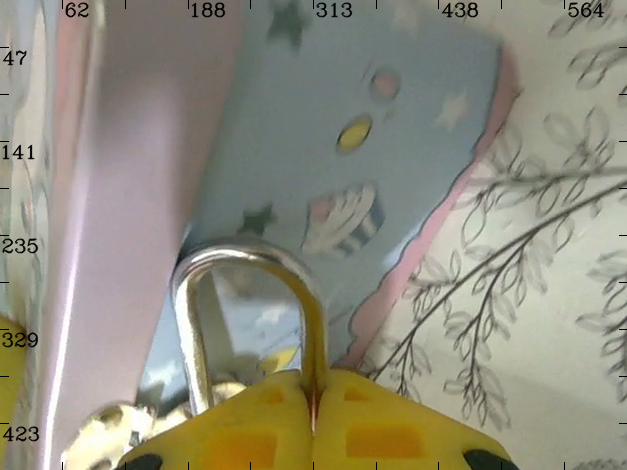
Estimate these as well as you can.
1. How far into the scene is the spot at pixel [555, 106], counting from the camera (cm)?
About 8 centimeters from the camera.
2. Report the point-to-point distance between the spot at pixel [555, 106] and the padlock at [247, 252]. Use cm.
It's about 6 centimeters.
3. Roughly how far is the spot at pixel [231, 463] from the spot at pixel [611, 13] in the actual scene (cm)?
Approximately 9 centimeters.
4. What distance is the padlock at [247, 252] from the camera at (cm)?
Somewhere near 8 centimeters.
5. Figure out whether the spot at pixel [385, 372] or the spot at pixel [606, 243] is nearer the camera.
The spot at pixel [606, 243], by the look of it.
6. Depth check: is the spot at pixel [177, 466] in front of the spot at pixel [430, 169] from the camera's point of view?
yep
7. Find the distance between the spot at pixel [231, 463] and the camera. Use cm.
The depth is 7 centimeters.
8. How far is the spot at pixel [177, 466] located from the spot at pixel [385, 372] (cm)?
roughly 7 centimeters
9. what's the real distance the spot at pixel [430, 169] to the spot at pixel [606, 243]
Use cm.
Approximately 3 centimeters.
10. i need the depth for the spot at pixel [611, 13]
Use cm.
8 centimeters, roughly.
